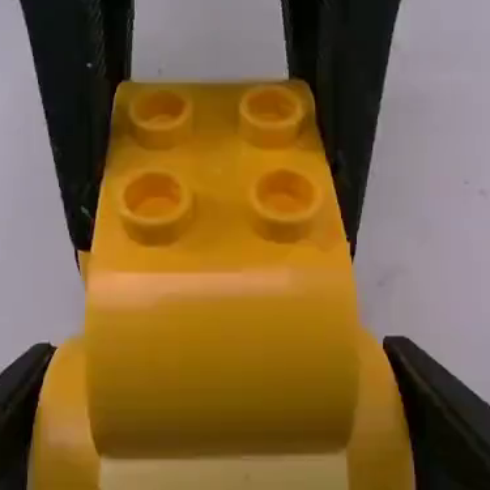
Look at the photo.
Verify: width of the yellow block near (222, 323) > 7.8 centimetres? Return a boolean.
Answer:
False
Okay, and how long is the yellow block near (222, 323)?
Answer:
5.8 centimetres
